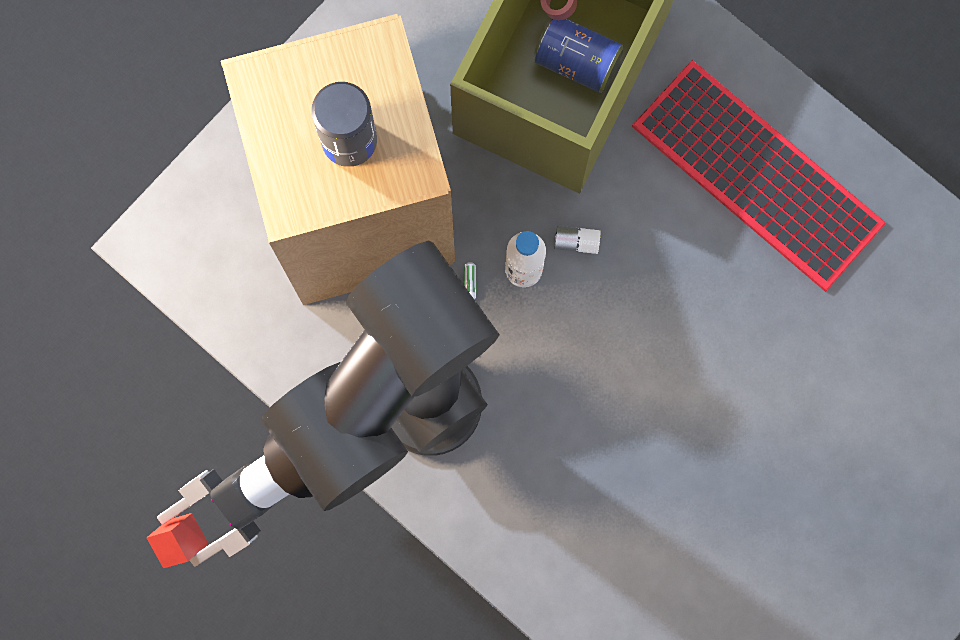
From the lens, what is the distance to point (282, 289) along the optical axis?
230.6 cm

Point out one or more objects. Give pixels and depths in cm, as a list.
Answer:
- battery [577, 239]: 228.6 cm
- keyboard [759, 175]: 231.9 cm

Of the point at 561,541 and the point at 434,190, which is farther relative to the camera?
the point at 561,541

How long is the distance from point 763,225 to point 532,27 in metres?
0.436

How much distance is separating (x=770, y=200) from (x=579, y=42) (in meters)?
0.347

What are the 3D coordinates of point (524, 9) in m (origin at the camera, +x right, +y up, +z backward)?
(0.064, 0.445, -2.371)

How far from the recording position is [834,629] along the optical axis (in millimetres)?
2223

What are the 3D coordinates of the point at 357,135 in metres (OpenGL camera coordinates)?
(-0.136, 0.204, -1.831)

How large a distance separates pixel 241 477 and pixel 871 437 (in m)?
0.920

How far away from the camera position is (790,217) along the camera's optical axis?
2312mm

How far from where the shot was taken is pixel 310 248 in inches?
78.93

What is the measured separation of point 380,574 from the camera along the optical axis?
10.183 ft

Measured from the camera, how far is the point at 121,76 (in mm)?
3280

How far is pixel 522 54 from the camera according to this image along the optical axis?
236.6 cm

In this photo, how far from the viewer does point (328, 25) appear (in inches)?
93.55

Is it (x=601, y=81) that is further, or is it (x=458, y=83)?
(x=601, y=81)

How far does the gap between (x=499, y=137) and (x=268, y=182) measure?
1.406ft
